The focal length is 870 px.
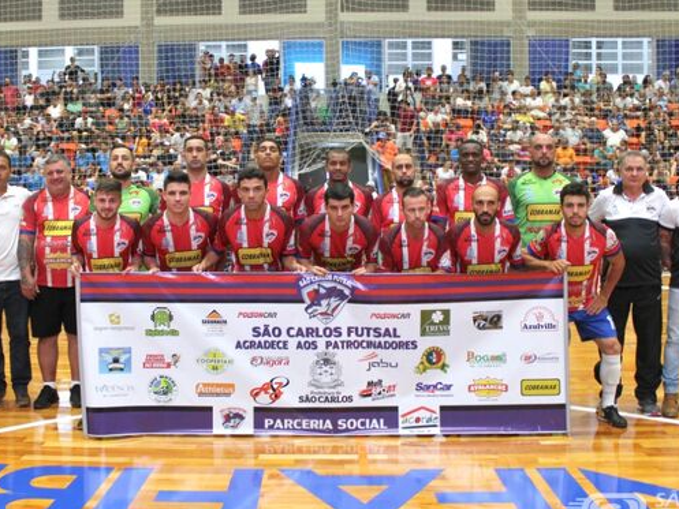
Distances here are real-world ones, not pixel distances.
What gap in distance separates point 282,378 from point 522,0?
65.3ft

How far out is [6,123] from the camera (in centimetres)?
1862

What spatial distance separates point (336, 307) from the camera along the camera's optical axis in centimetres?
549

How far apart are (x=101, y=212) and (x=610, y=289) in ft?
11.0

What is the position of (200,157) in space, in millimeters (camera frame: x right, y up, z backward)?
(-1008, 702, -6233)

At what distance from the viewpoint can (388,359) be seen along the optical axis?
5540mm

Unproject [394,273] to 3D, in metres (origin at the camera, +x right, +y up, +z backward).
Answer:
(0.34, -0.12, -5.54)

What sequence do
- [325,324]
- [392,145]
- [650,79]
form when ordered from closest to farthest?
1. [325,324]
2. [392,145]
3. [650,79]

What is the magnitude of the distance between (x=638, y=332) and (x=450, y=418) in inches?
63.6

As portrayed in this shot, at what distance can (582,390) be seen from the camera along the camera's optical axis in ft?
23.4

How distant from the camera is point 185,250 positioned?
5.85m

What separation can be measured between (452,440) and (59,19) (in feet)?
69.9

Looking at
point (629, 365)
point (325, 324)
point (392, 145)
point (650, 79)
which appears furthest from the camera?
point (650, 79)

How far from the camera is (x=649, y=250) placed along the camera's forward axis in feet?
20.0

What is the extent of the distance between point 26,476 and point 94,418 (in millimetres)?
792

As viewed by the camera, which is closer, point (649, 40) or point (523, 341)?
point (523, 341)

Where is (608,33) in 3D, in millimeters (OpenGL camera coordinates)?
(7195, 5942, -23734)

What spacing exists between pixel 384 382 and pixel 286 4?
62.0ft

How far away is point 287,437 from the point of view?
18.2 feet

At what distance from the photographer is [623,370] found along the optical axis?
7.96m

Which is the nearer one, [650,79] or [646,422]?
[646,422]

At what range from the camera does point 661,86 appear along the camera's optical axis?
20.9 m

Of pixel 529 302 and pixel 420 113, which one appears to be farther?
pixel 420 113
